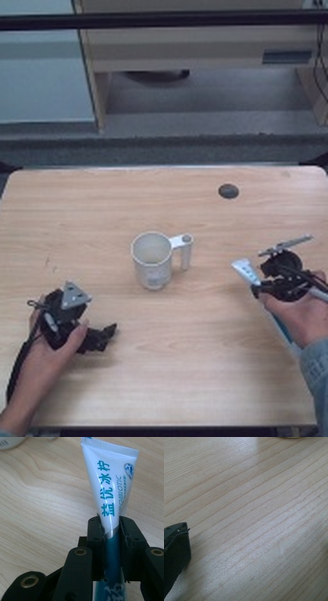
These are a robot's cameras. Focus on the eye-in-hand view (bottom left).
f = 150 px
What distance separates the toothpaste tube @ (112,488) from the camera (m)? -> 0.089
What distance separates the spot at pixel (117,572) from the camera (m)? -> 0.085
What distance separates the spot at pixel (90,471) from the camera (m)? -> 0.090
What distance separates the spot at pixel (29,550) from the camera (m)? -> 0.168
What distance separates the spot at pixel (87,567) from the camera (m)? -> 0.060
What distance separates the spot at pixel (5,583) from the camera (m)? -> 0.163
